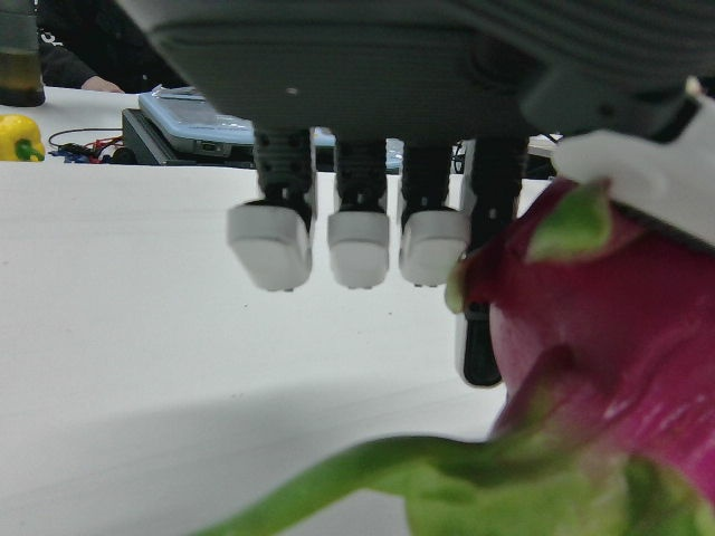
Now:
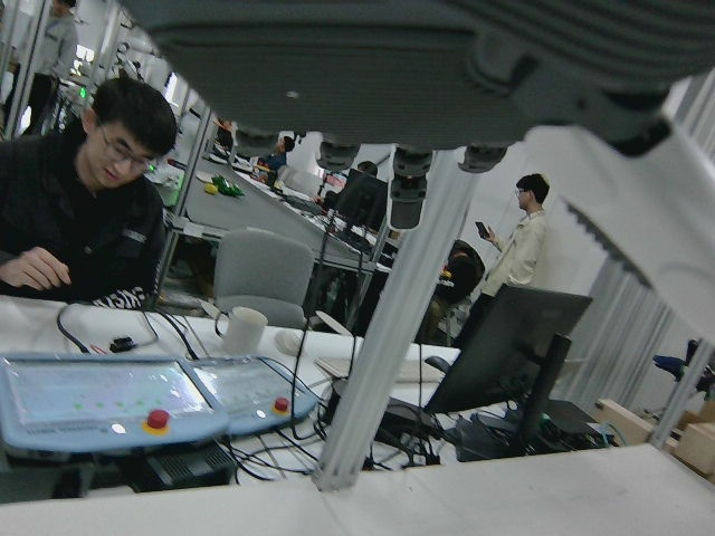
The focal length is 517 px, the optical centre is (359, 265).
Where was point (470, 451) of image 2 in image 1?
hidden
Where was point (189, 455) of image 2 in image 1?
hidden
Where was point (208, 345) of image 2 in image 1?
hidden
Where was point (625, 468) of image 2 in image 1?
hidden
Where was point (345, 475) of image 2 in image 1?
hidden
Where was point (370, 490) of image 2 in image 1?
hidden
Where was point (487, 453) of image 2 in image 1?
hidden
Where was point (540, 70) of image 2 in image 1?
on the gripper
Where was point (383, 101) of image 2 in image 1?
on the gripper
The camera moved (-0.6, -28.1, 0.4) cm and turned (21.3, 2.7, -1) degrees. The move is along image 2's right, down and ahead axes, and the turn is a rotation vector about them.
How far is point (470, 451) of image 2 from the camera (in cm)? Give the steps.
In image 1: hidden, so can't triangulate
Depth by eye ~ 109.7 cm
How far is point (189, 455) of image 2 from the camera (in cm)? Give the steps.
In image 1: hidden, so can't triangulate
Depth by eye ~ 72.7 cm
